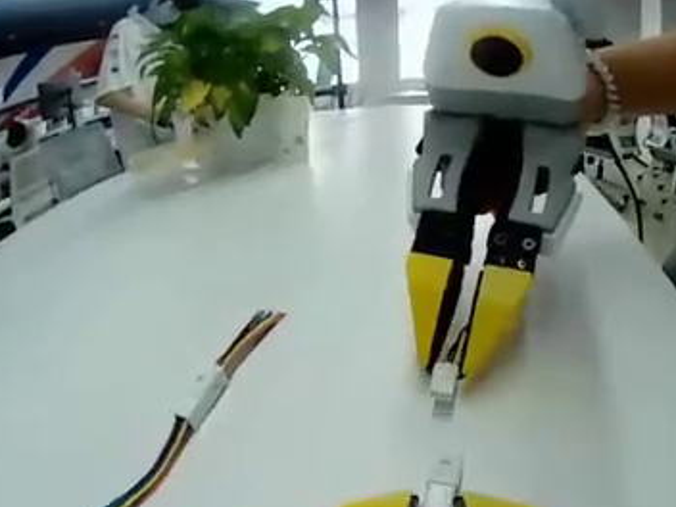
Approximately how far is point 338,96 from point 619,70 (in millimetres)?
2106

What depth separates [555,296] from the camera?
218mm

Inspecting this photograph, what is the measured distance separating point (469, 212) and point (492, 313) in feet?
0.184

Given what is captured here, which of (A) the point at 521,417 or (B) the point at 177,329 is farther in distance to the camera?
(B) the point at 177,329

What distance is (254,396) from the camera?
0.181 meters

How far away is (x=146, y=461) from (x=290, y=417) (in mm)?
72

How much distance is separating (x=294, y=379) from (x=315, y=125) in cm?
107.1

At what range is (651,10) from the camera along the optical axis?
113.43 inches

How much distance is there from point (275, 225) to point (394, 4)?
4746mm

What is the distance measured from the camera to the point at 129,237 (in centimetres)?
46.1

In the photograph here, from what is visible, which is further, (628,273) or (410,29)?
(410,29)

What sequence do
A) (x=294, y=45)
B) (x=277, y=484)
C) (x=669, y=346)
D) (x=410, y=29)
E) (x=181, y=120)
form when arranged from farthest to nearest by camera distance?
1. (x=410, y=29)
2. (x=181, y=120)
3. (x=294, y=45)
4. (x=669, y=346)
5. (x=277, y=484)

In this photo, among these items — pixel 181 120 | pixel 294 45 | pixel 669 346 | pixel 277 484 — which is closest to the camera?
pixel 277 484

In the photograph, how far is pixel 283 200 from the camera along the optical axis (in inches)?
18.79

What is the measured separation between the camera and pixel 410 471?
13.0cm

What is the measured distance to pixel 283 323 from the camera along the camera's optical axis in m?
0.235

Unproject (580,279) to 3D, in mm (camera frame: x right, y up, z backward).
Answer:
(159, -15, -233)

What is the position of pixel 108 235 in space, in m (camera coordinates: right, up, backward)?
(-0.320, 0.034, -0.495)

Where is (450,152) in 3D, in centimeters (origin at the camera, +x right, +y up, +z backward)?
(5.3, 5.0, -19.0)

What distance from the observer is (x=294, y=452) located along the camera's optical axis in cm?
14.8

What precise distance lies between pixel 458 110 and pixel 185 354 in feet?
0.652

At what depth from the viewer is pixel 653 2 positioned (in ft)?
9.238

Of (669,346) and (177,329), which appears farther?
(177,329)
